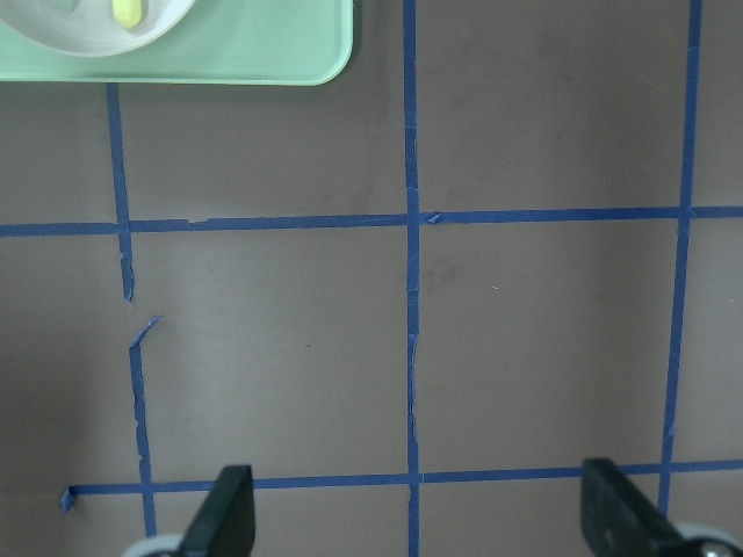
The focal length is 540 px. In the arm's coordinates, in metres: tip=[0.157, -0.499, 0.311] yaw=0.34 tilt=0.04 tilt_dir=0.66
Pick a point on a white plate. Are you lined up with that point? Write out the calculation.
White plate: at (78, 28)
Spot straight below the gripper: (377, 313)
Gap right in the image ≈ -0.231 m
Gap up in the image ≈ 0.238 m
Image right, in the arm's axes = (cos(yaw), sin(yaw)) = (cos(0.34), sin(0.34)) = (0.943, 0.333)
Image up, in the arm's axes = (-sin(yaw), cos(yaw)) = (-0.333, 0.943)
Move = gap right × image right + gap up × image up = -0.231 × (0.943, 0.333) + 0.238 × (-0.333, 0.943) = (-0.297, 0.148) m
Target = tip + move = (0.157, -0.499) + (-0.297, 0.148) = (-0.140, -0.351) m
Length of the move = √((-0.297)² + 0.148²) = 0.332 m
Lined up (within 0.02 m)? 0.332 ≥ 0.02, so no
